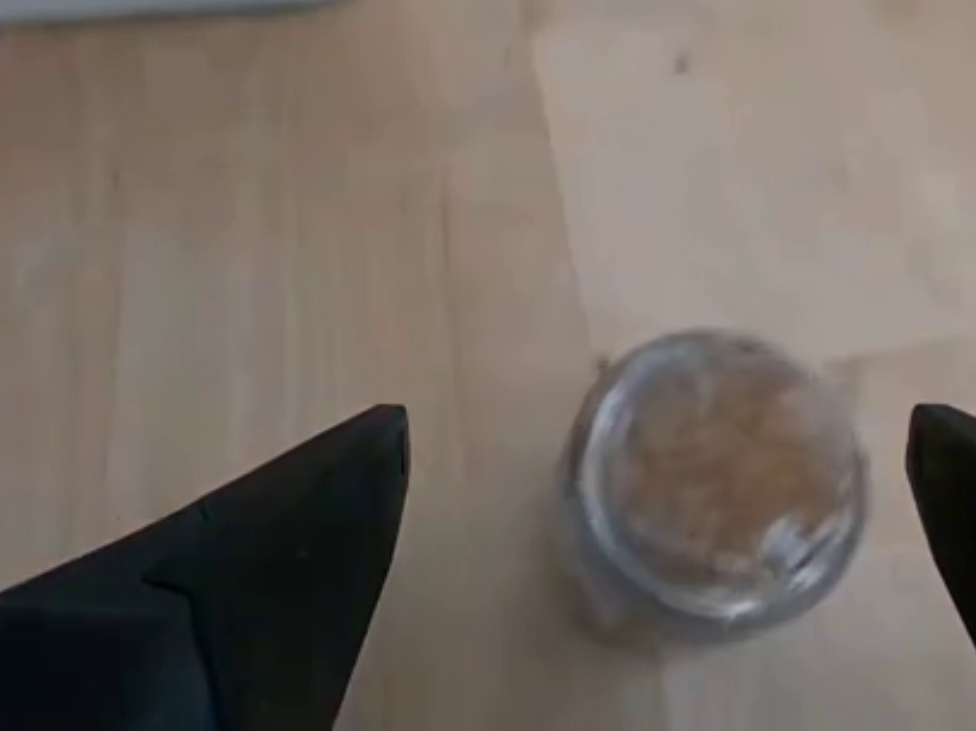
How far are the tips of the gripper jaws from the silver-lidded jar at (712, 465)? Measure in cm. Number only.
1.8
